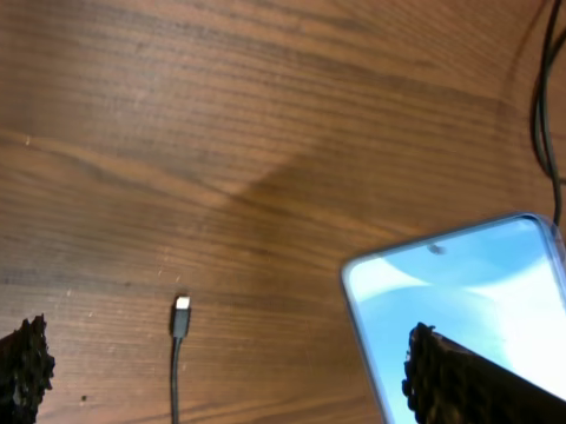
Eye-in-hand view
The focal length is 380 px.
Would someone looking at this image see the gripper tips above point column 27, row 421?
yes
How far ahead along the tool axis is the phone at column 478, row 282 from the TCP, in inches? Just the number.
8.9
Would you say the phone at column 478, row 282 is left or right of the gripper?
right
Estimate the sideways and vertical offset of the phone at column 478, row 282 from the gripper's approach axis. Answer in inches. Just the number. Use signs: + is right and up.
(9.3, -5.8)
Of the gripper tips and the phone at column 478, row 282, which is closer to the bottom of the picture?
the gripper tips
